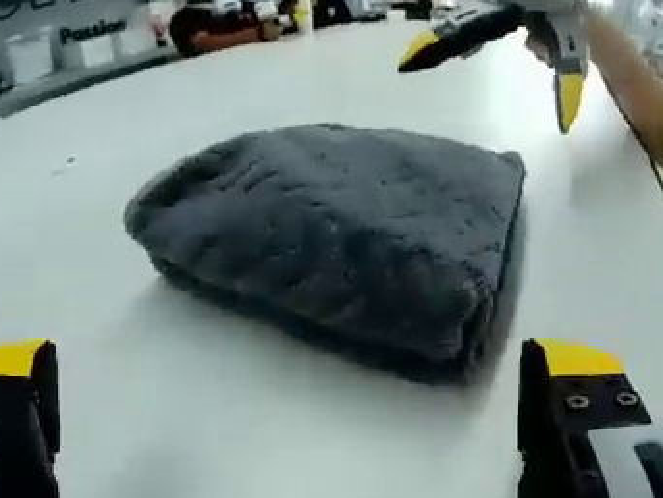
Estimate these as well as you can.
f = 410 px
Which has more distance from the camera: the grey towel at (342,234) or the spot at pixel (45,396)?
the grey towel at (342,234)
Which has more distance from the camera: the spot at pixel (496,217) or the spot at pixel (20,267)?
the spot at pixel (20,267)
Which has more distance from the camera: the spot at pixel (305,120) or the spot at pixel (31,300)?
the spot at pixel (305,120)
